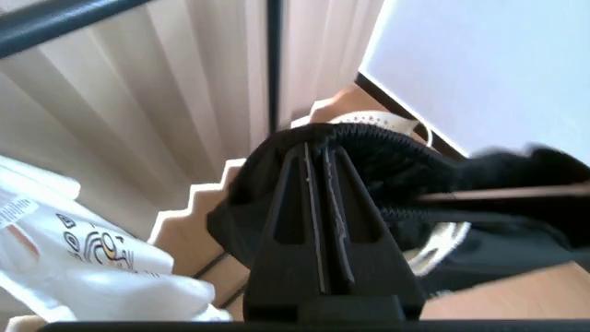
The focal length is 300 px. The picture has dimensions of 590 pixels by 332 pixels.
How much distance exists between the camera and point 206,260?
1289 mm

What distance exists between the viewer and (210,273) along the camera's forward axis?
1.28m

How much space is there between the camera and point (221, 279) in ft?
4.12

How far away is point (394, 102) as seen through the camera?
5.586 ft
